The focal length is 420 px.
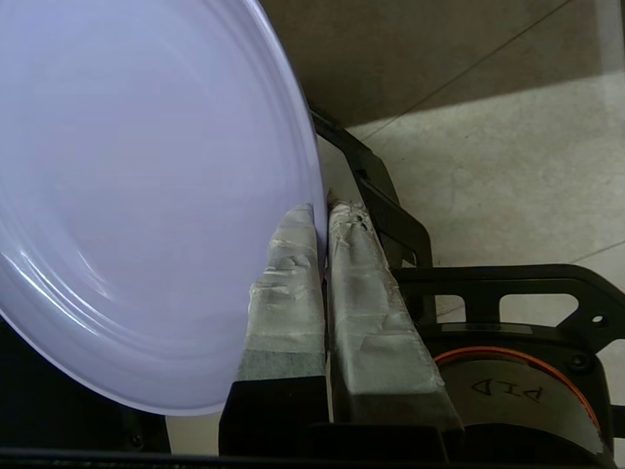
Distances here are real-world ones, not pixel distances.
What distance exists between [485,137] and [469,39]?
0.14 m

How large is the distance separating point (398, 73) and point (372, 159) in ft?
0.59

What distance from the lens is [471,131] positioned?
63.1 cm

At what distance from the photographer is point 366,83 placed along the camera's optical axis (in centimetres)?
63.9

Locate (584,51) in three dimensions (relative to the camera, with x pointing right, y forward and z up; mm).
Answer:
(343, 555, 231)

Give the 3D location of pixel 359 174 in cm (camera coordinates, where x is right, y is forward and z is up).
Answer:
(5.0, 47.4, 6.5)

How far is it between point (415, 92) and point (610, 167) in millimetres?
285

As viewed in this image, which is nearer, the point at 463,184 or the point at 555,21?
the point at 555,21

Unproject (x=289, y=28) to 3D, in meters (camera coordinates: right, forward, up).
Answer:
(-0.036, 0.633, 0.307)

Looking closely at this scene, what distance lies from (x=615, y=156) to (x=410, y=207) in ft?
0.92

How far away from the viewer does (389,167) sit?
2.247 feet

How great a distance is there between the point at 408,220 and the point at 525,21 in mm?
313

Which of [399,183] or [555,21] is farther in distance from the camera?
[399,183]

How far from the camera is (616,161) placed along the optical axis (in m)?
0.60

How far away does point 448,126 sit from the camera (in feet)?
2.09

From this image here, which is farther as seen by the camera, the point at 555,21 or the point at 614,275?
the point at 614,275

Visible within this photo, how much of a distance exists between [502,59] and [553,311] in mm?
410

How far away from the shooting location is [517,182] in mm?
644

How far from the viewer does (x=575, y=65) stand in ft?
1.85

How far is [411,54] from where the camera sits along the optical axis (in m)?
0.61

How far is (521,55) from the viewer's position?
1.886 ft
